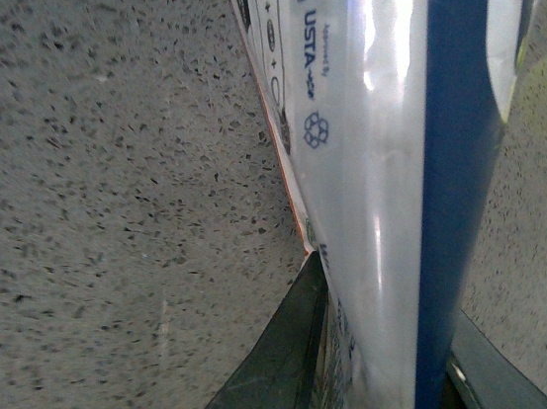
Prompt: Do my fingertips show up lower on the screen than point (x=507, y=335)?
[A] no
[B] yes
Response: A

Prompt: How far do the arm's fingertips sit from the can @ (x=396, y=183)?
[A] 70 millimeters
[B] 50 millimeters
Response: B

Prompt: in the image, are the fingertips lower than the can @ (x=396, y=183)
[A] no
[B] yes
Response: B

